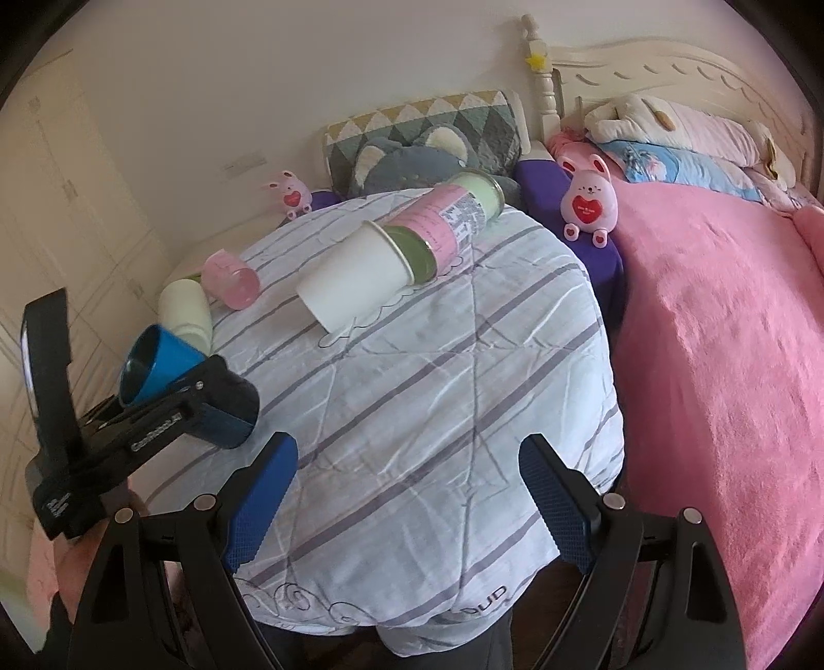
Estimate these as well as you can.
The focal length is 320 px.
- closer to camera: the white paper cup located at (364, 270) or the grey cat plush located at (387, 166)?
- the white paper cup
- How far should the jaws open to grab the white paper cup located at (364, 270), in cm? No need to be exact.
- ~9 cm
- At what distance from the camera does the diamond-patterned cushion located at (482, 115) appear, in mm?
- ~778 mm
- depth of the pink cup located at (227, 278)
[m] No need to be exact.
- ~0.33 m
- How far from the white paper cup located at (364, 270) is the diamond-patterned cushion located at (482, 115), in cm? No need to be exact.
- ~91 cm
